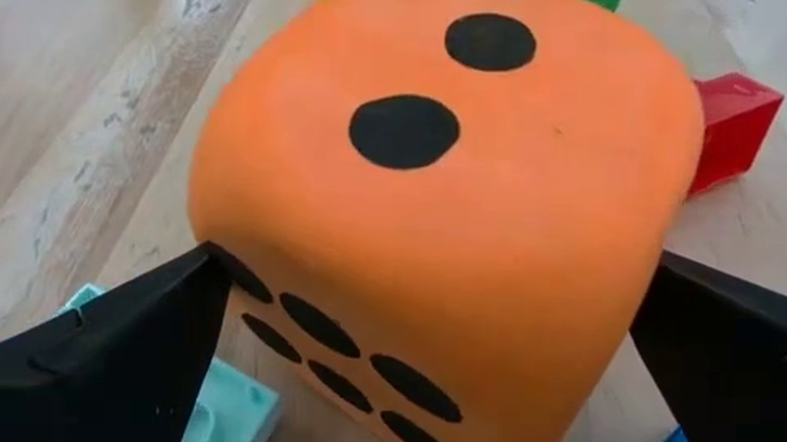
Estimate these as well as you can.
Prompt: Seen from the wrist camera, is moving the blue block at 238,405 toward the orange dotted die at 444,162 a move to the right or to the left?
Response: right

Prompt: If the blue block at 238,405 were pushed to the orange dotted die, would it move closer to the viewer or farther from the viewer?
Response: closer

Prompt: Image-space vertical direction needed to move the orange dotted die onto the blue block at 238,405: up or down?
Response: down

